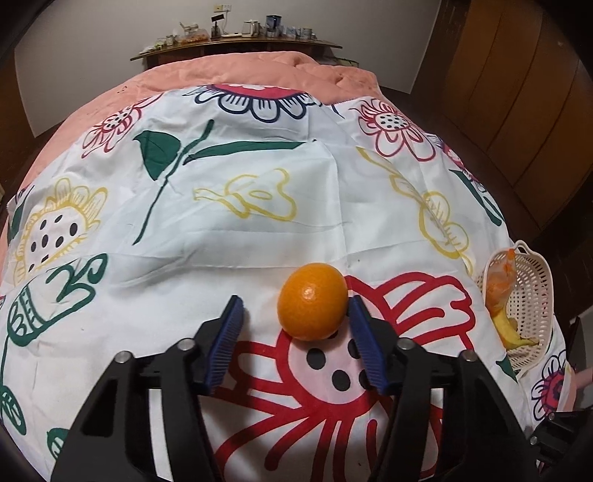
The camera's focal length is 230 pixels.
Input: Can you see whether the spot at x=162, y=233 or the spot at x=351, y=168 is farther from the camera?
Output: spot at x=351, y=168
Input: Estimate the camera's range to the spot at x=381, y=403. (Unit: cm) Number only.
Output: 9.9
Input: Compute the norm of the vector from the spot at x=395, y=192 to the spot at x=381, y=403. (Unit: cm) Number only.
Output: 16.6
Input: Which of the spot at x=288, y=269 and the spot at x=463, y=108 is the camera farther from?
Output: spot at x=463, y=108
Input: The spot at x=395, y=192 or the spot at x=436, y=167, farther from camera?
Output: spot at x=436, y=167
